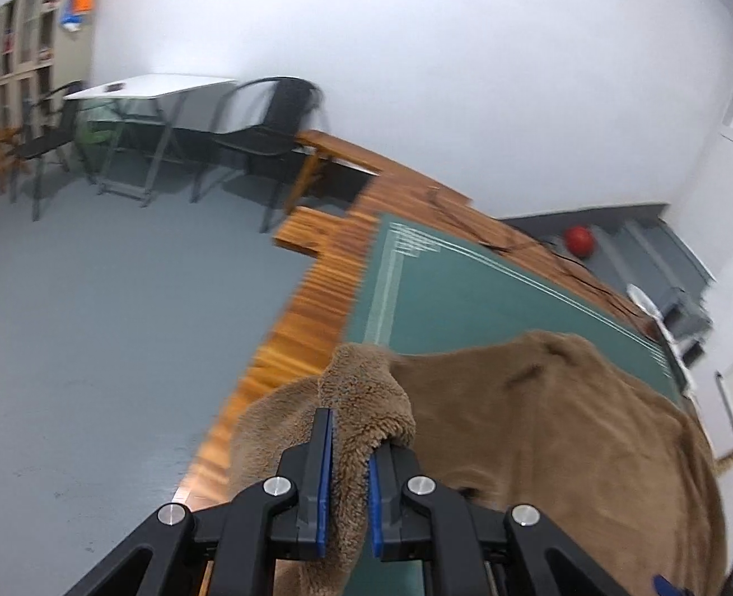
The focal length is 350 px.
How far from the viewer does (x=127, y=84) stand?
1347 millimetres

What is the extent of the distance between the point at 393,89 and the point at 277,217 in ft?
3.264

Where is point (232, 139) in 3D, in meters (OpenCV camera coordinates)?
(-0.706, -0.877, 1.621)

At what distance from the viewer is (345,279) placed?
16.92 inches

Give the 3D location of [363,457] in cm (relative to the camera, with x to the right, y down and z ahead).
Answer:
(-0.1, 4.5, 8.9)

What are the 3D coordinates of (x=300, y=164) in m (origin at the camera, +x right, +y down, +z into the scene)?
(-0.392, -0.825, 1.972)

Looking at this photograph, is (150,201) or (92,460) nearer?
(92,460)

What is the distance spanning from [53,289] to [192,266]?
28.64 inches

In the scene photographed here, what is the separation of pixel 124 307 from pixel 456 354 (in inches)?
54.22

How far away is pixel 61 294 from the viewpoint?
1095 mm

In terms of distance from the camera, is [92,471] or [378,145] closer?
[92,471]

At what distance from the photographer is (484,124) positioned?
168.2 cm

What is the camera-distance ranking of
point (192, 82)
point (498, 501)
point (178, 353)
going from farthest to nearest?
point (192, 82) > point (178, 353) > point (498, 501)

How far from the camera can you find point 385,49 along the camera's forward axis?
1524 millimetres

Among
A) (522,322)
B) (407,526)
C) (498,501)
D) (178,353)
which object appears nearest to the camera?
(407,526)

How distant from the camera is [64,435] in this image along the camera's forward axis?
74.3cm

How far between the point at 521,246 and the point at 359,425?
2.314 ft

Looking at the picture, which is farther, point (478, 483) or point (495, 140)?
point (495, 140)

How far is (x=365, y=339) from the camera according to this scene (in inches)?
14.22

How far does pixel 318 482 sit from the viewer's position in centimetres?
7.4

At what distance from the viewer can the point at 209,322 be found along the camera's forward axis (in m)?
1.270

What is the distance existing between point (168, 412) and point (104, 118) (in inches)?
89.54

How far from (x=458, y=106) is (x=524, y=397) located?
1805 mm
